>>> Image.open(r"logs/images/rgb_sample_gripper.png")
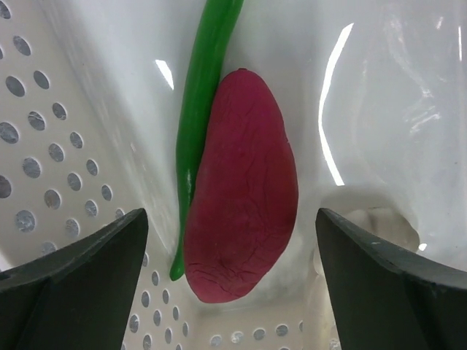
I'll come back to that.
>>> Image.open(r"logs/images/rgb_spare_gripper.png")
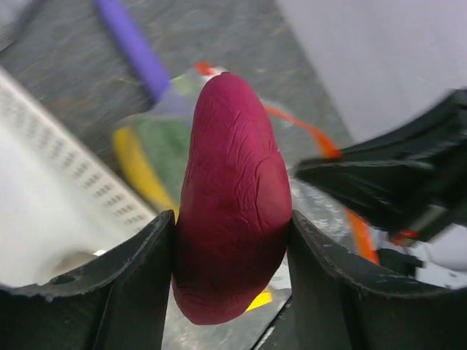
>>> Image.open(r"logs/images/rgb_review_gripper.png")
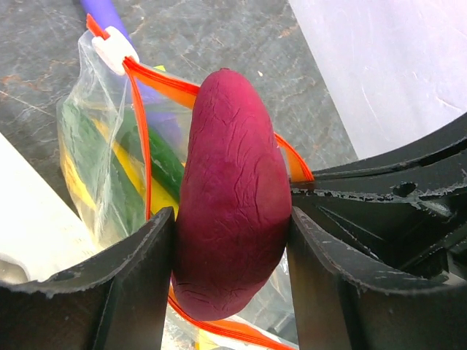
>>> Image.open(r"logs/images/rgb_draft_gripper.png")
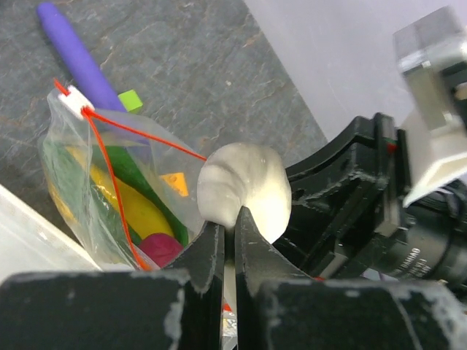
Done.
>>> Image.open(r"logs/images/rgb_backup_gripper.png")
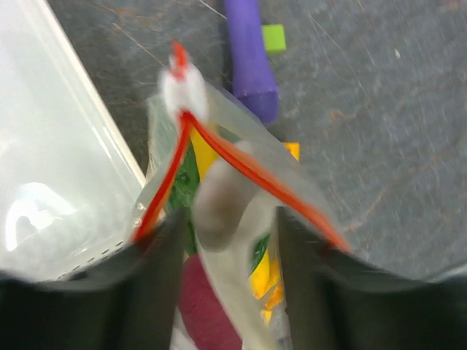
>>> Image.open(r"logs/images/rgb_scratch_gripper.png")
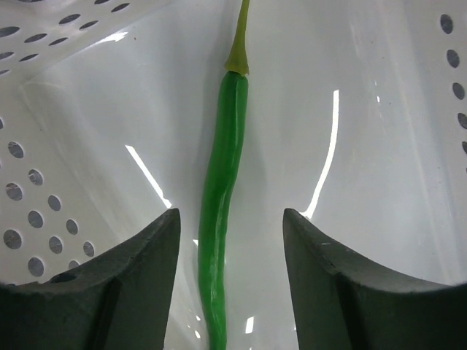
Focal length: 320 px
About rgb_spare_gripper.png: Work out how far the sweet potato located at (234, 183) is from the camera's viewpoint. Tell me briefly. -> Estimated at 12.3 cm.
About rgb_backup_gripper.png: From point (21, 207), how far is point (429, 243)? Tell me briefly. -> Looks like 52.4 cm.
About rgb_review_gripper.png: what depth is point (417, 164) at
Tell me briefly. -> About 13.9 cm.
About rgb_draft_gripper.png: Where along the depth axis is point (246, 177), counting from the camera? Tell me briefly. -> Maybe 13.6 cm.
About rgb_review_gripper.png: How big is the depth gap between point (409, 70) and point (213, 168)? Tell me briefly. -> Point (409, 70) is farther by 39.6 cm.
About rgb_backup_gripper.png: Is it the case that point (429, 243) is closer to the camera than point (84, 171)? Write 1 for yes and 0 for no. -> 0
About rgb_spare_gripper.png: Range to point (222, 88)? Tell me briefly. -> Estimated at 13.9 cm.
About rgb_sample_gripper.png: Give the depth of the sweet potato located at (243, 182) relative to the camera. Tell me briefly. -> Depth: 12.4 cm.
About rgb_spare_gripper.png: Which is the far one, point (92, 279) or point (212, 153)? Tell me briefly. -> Looks like point (212, 153).
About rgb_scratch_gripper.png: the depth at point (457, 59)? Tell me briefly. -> Approximately 13.7 cm.
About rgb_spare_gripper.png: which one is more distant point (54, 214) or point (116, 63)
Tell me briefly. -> It would be point (116, 63).
